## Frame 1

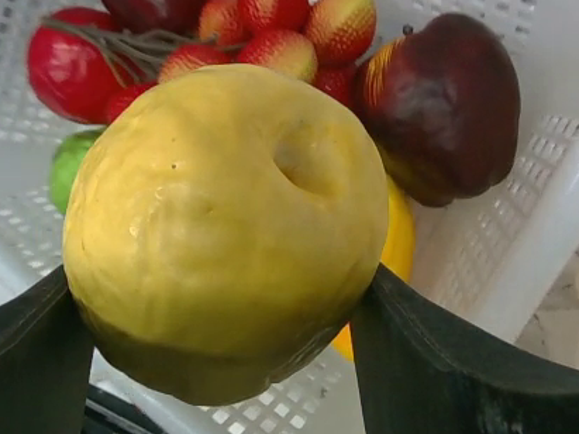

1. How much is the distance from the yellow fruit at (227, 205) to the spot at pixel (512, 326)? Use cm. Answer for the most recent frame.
14.8 centimeters
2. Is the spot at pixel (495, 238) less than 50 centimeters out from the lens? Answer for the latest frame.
yes
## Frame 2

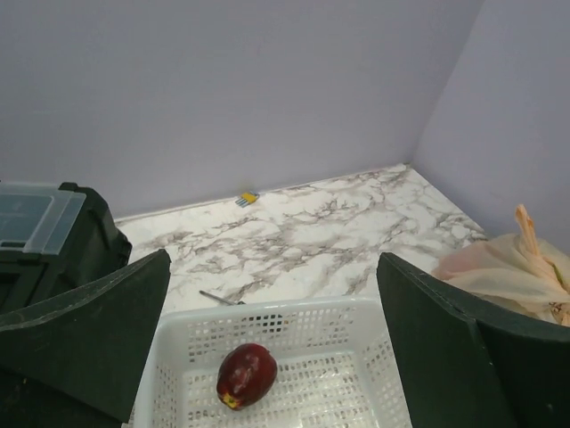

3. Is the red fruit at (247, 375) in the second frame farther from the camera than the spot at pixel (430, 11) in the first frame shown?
yes
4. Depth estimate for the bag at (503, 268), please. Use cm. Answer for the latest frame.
59.3 centimeters
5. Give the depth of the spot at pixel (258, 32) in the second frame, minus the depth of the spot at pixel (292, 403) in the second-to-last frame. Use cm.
28.5 centimeters
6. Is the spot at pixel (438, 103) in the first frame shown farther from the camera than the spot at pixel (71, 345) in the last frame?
yes
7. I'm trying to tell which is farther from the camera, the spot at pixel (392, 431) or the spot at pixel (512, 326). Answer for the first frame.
the spot at pixel (512, 326)
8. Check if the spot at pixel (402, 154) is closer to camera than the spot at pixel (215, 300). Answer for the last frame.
no
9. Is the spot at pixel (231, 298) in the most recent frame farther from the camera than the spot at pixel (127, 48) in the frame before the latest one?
yes
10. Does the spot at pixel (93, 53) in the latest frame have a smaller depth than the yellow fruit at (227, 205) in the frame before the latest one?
no
